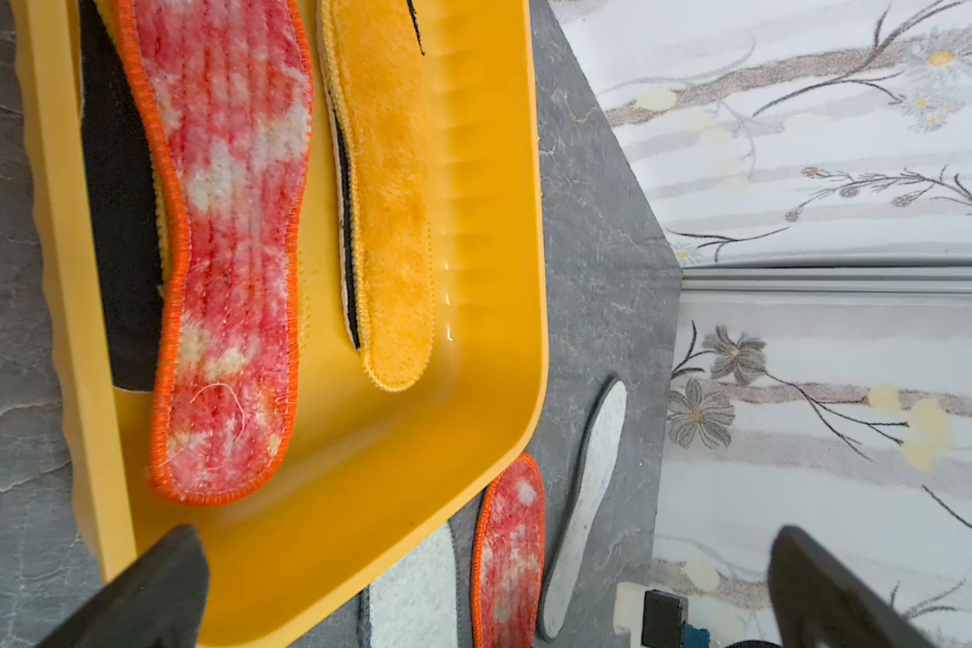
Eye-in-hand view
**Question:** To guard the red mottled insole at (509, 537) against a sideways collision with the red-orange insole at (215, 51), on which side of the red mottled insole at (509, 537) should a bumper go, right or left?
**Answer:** left

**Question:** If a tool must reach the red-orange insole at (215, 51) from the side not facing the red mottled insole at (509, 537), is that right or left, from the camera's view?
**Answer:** left

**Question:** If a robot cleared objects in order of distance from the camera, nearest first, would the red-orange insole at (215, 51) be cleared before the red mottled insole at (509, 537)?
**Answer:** yes

